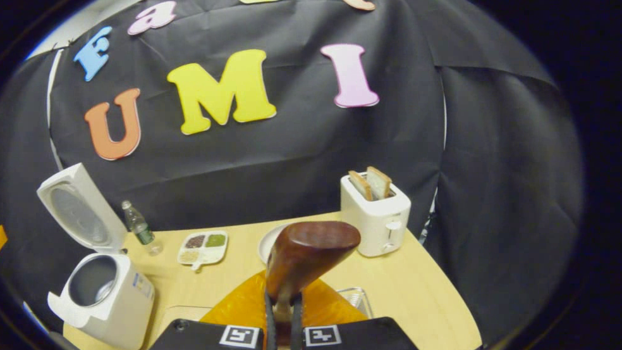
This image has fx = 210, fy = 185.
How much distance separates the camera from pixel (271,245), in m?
It's roughly 0.534 m from the lens.

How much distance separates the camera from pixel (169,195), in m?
It's roughly 0.666 m from the lens.

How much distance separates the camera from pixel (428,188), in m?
It's roughly 0.900 m from the lens.

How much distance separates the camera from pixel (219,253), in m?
It's roughly 0.498 m from the lens.

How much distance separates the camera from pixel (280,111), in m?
It's roughly 0.678 m from the lens.

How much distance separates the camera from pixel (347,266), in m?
It's roughly 0.449 m from the lens.

